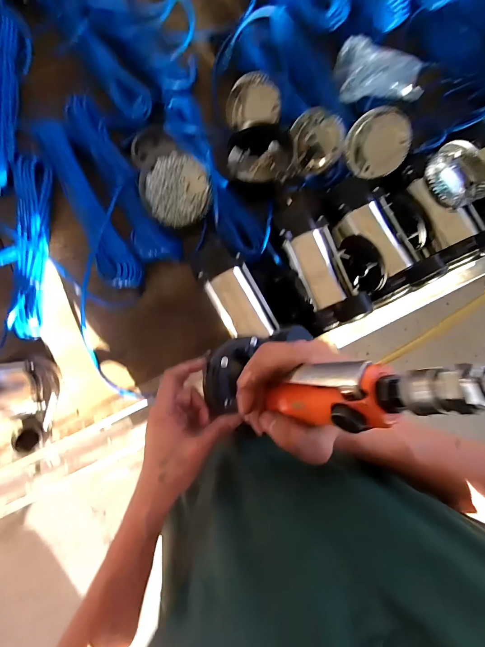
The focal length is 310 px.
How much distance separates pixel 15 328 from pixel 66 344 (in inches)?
3.57

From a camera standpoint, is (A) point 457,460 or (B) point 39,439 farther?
(B) point 39,439

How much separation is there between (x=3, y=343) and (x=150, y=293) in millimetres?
293

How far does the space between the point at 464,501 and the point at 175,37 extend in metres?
0.926

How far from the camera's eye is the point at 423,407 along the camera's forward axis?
0.146 meters

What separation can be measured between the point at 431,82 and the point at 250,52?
365mm

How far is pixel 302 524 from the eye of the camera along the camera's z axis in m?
0.260

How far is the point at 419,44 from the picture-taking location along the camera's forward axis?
0.629 meters

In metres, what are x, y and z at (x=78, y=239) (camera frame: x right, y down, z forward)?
(-0.339, -0.173, 0.638)

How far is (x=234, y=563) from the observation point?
0.250 m

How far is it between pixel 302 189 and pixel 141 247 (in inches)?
13.70

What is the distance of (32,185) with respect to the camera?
609mm

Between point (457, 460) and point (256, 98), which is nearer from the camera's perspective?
point (457, 460)

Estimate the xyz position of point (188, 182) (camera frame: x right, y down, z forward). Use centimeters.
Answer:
(-10.4, -27.0, 59.4)

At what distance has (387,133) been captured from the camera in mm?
549

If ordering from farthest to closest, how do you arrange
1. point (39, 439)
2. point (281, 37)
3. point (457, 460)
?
1. point (281, 37)
2. point (39, 439)
3. point (457, 460)

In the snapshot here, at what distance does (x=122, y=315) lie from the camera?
24.25 inches

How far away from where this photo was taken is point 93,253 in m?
0.585

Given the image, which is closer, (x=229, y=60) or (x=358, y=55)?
(x=358, y=55)

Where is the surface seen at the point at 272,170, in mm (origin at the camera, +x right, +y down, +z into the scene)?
(60, -301, 609)

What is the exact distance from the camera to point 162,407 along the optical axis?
331 mm

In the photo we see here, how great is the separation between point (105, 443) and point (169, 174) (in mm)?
536

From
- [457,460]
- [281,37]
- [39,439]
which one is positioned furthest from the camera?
[281,37]
